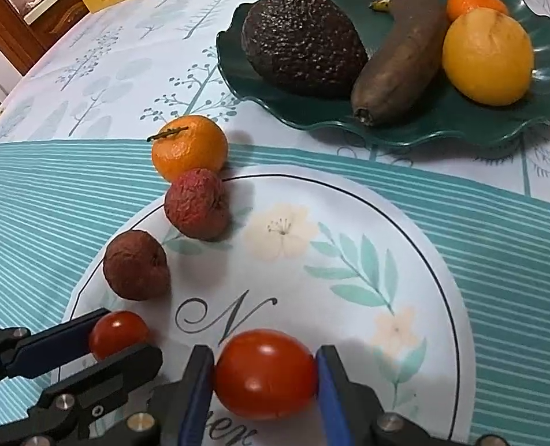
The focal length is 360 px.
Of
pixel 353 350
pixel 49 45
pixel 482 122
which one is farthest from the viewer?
pixel 49 45

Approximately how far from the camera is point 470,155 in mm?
156

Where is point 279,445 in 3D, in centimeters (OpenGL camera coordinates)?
(0.2, -8.2, -11.3)

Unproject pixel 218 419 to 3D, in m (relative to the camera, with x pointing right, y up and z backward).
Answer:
(-0.022, -0.078, -0.123)

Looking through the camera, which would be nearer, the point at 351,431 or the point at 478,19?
the point at 351,431

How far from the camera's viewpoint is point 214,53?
26.5 centimetres

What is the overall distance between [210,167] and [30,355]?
0.402 feet

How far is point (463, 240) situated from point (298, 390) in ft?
0.304

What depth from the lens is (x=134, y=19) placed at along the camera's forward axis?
1.284 ft

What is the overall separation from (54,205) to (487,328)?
27.4cm

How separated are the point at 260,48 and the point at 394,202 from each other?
10.3 cm

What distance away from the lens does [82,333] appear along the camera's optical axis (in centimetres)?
13.7

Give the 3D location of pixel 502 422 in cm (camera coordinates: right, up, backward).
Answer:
(8.5, -7.0, -9.5)

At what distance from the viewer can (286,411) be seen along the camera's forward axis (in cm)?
10.3

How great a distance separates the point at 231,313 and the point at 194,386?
0.058 meters

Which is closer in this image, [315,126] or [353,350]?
[353,350]

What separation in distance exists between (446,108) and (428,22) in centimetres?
5.0

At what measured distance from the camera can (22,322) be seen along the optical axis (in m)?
0.178

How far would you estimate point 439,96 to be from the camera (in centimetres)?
17.4

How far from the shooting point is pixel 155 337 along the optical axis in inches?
5.87

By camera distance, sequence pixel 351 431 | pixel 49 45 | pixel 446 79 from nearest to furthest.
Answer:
1. pixel 351 431
2. pixel 446 79
3. pixel 49 45

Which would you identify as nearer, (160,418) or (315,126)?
(160,418)

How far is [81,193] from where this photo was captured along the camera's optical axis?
22.0cm
